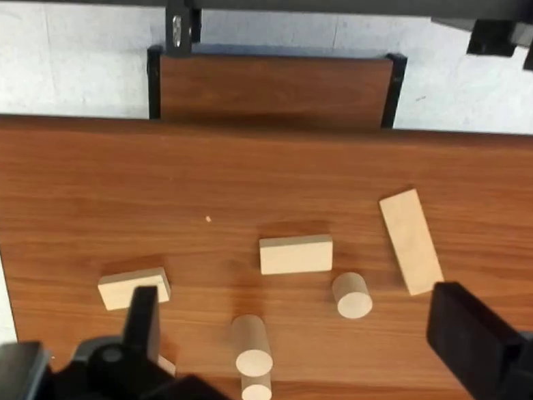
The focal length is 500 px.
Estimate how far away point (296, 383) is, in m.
0.523
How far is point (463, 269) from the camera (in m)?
0.433
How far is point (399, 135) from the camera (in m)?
0.383
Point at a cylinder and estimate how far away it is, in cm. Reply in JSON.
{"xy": [350, 289], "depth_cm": 42.7}
